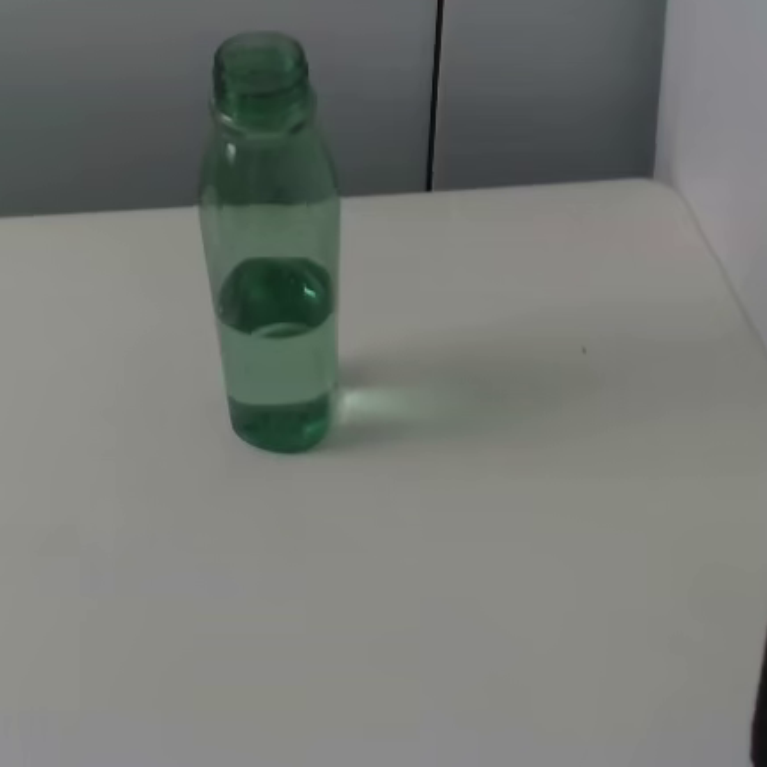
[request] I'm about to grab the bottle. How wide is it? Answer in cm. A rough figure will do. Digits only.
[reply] 6
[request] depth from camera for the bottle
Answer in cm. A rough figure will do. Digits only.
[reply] 49
